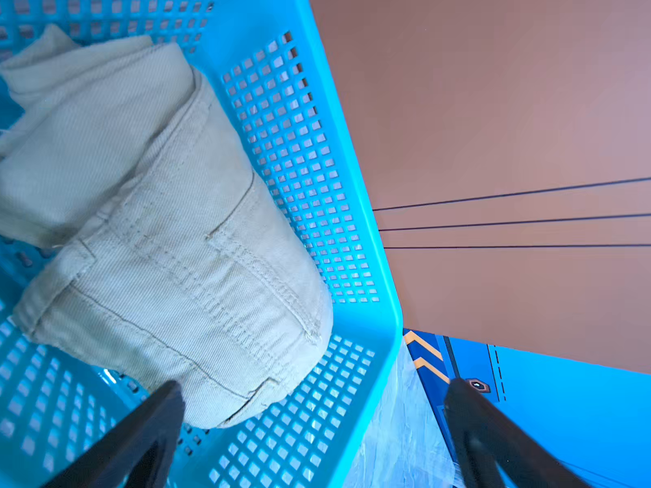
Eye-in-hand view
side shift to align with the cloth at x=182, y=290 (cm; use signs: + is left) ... 8.3
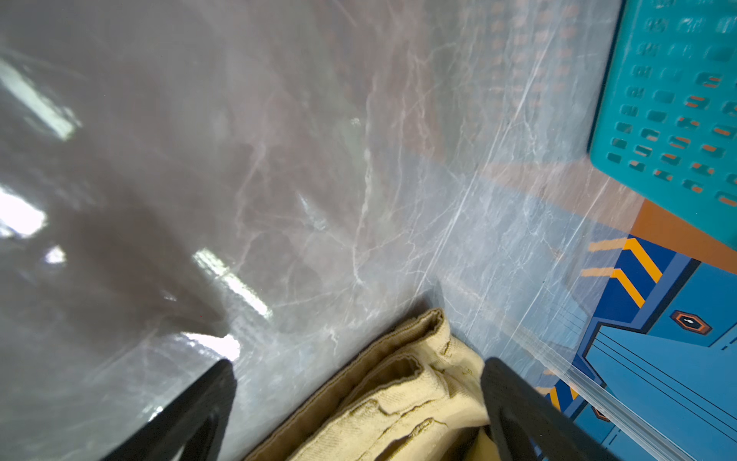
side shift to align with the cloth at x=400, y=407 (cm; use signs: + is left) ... -2.5
